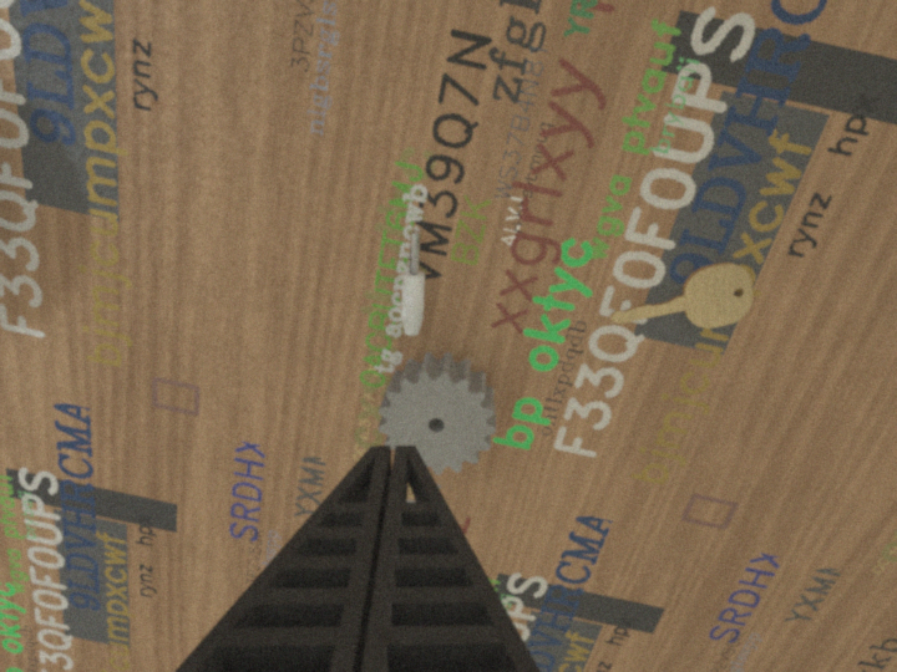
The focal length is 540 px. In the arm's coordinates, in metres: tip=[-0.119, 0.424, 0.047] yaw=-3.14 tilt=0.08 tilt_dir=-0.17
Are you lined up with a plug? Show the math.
Plug: pixel (412, 290)
Going straight down, the gripper lands at: (442, 284)
Offset right in the picture ≈ -0.011 m
Offset up in the picture ≈ 0.000 m
Picture right, in the arm's axes = (cos(yaw), sin(yaw)) = (cos(-3.14), sin(-3.14)) = (-1.000, -0.002)
Picture up, in the arm's axes = (-sin(yaw), cos(yaw)) = (0.002, -1.000)
Move = offset right × picture right + offset up × picture up = -0.011 × (-1.000, -0.002) + 0.000 × (0.002, -1.000) = (0.011, 0.000) m
New position = tip + move = (-0.119, 0.424) + (0.011, 0.000) = (-0.108, 0.424) m
Distance to move = √(0.011² + 0.000²) = 0.011 m
Lined up (within 0.02 m)? 0.011 < 0.02, so yes
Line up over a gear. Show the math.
Gear: pixel (441, 401)
Going straight down, the gripper lands at: (442, 284)
Offset right in the picture ≈ 0.001 m
Offset up in the picture ≈ -0.045 m
Picture right, in the arm's axes = (cos(yaw), sin(yaw)) = (cos(-3.14), sin(-3.14)) = (-1.000, -0.002)
Picture up, in the arm's axes = (-sin(yaw), cos(yaw)) = (0.002, -1.000)
Move = offset right × picture right + offset up × picture up = 0.001 × (-1.000, -0.002) + (-0.045) × (0.002, -1.000) = (-0.001, 0.045) m
New position = tip + move = (-0.119, 0.424) + (-0.001, 0.045) = (-0.120, 0.469) m
Distance to move = √((-0.001)² + 0.045²) = 0.045 m
Lined up before moving (within 0.02 m)? 0.045 ≥ 0.02, so no
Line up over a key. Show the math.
Key: pixel (703, 298)
Going straight down, the gripper lands at: (442, 284)
Offset right in the picture ≈ 0.109 m
Offset up in the picture ≈ -0.002 m
Picture right, in the arm's axes = (cos(yaw), sin(yaw)) = (cos(-3.14), sin(-3.14)) = (-1.000, -0.002)
Picture up, in the arm's axes = (-sin(yaw), cos(yaw)) = (0.002, -1.000)
Move = offset right × picture right + offset up × picture up = 0.109 × (-1.000, -0.002) + (-0.002) × (0.002, -1.000) = (-0.109, 0.002) m
New position = tip + move = (-0.119, 0.424) + (-0.109, 0.002) = (-0.228, 0.426) m
Distance to move = √((-0.109)² + 0.002²) = 0.109 m
Lined up before moving (within 0.02 m)? 0.109 ≥ 0.02, so no
